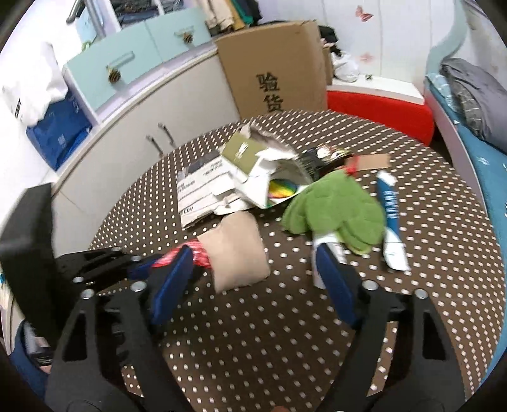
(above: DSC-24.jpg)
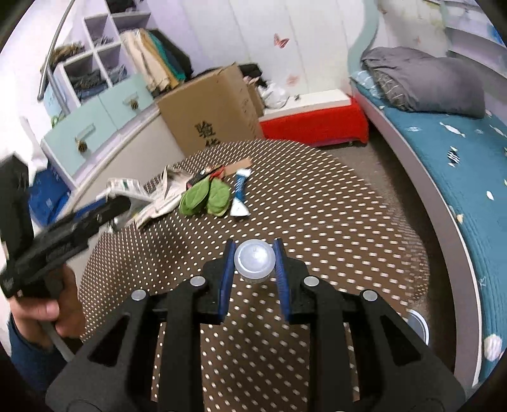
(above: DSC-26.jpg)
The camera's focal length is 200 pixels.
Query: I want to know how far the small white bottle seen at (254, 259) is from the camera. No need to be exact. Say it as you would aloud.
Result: four inches
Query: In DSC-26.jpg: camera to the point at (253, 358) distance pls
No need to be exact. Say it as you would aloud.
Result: five inches
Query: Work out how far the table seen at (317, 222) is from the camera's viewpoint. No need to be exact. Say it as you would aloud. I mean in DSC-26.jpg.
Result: nine inches
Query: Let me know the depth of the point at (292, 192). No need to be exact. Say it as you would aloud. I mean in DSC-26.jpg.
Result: ten inches
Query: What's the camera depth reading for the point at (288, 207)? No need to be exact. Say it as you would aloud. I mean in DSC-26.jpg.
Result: ten inches
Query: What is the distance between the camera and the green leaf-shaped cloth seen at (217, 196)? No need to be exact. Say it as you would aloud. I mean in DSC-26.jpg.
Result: eleven inches
